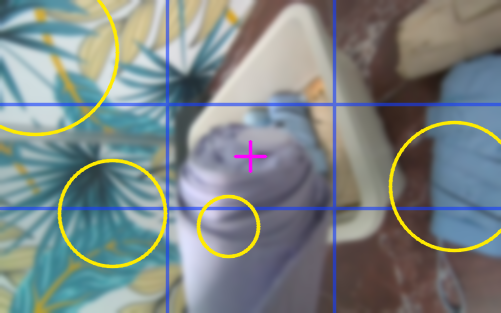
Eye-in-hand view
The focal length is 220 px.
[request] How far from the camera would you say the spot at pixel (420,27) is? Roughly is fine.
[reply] 8 inches
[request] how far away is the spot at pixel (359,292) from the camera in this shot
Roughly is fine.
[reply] 12 inches
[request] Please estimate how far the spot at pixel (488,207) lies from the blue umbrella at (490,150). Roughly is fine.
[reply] 2 inches
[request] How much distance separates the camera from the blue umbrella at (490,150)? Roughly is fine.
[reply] 8 inches
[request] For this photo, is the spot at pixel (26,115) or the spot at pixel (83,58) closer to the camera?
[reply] The spot at pixel (83,58)
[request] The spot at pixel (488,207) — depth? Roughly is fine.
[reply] 8 inches
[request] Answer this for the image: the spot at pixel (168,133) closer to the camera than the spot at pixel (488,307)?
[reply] No
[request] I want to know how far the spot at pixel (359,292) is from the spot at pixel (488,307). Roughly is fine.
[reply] 5 inches
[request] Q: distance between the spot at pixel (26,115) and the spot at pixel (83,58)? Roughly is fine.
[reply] 11 inches
